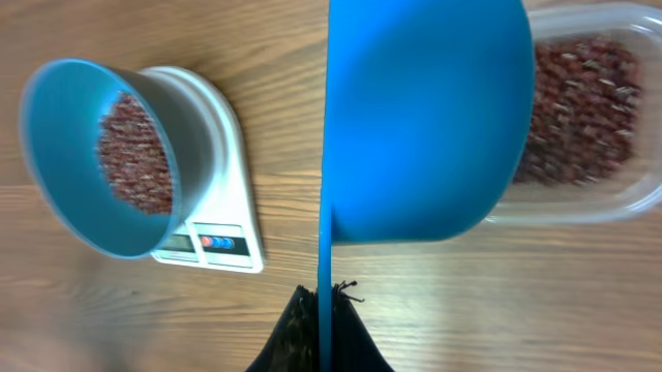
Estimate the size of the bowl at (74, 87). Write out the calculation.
Actual size ≈ 16.5 cm
Opposite edges: (35, 73), (182, 220)
Size in the image = √((182 - 35)² + (220 - 73)²) = 208 px
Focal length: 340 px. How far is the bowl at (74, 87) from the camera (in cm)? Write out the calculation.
Depth = focal length · actual size / size in the image = 340 · 16.5 / 208 = 27.0 cm
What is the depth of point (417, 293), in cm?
32.5
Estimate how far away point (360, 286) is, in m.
0.344
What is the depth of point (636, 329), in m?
0.268
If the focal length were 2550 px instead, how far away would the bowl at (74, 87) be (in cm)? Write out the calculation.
Depth = focal length · actual size / size in the image = 2550 · 16.5 / 208 = 202.3 cm
